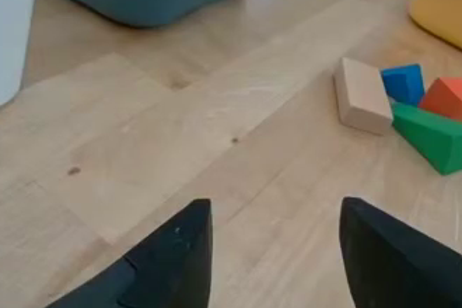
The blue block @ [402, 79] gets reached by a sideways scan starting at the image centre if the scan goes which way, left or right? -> right
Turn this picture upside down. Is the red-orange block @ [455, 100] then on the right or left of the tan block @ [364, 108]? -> left
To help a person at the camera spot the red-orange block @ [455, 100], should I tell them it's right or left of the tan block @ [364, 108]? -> right
